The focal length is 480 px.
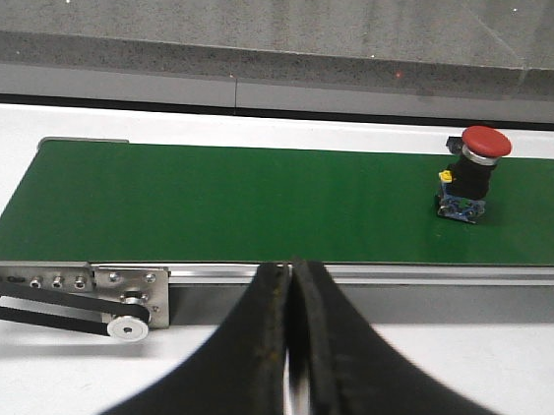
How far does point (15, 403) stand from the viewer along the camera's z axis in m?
0.334

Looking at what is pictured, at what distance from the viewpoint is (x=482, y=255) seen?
1.239ft

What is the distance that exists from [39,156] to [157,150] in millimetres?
99

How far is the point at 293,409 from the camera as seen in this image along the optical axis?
110mm

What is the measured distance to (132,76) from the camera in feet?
1.989

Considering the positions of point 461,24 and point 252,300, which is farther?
point 461,24

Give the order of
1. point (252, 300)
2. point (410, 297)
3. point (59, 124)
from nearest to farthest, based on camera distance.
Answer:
point (252, 300) < point (410, 297) < point (59, 124)

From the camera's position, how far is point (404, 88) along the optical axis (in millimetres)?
624

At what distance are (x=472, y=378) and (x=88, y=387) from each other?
282 millimetres

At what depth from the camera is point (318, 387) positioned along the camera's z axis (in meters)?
0.072

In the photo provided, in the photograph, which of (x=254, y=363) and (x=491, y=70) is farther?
(x=491, y=70)

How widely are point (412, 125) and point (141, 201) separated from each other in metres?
0.419

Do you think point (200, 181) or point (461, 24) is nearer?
point (200, 181)

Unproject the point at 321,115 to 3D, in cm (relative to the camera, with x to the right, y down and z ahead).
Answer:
(6.1, -12.6, 65.4)

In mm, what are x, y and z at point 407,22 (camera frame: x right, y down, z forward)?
(196, -277, 707)

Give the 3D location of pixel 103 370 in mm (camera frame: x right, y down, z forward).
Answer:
(-124, 116, 358)

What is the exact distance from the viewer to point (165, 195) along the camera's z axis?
40.3 cm

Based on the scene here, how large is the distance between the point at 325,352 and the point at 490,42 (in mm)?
704

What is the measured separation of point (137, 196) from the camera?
0.399 metres

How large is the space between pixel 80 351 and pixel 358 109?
17.67 inches

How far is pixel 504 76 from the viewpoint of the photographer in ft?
2.014

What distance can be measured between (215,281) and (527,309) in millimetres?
279

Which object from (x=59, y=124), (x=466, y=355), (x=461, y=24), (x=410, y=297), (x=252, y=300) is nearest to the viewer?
(x=252, y=300)
